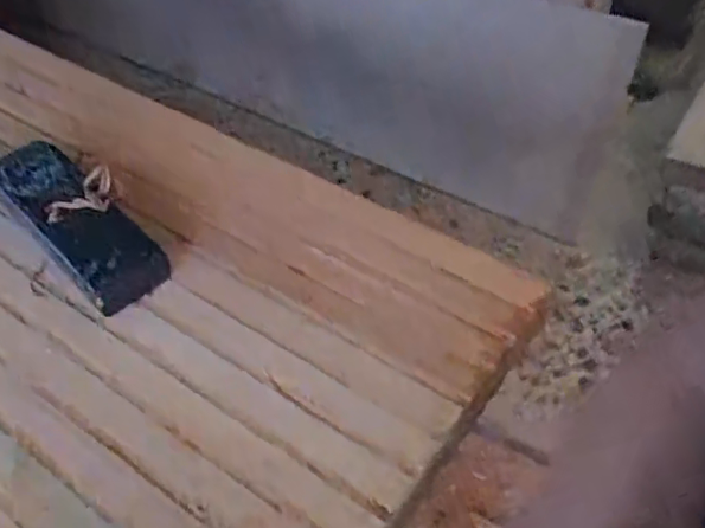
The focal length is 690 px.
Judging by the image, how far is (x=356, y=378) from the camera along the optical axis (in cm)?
47.1

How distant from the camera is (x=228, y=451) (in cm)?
43.9

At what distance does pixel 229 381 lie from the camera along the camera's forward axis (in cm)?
47.3

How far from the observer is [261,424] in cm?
45.2

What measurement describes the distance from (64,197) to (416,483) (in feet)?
1.141

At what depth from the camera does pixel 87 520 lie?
0.411 m

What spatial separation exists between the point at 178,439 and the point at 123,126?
32.7 centimetres

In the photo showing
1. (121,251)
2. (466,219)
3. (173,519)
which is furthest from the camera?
(466,219)

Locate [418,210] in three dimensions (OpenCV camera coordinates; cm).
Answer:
(14.8, -12.1, 153.5)

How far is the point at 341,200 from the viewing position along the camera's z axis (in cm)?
59.9

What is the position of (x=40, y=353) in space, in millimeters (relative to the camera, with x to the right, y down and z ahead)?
(-224, 64, 493)

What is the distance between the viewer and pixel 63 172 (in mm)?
561

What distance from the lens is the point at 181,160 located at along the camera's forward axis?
0.635 meters

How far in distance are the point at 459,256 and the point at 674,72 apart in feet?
3.194

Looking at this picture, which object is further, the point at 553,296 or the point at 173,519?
the point at 553,296

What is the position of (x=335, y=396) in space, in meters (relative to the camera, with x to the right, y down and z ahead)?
(-0.011, 0.089, 0.462)

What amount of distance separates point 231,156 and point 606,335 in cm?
107.0

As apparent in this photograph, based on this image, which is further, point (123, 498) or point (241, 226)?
point (241, 226)

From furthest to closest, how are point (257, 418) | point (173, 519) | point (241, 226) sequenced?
point (241, 226) → point (257, 418) → point (173, 519)

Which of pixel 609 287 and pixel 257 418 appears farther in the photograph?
pixel 609 287

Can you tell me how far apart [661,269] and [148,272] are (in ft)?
4.374

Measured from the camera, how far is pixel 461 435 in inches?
17.49

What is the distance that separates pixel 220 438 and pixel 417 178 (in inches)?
54.33
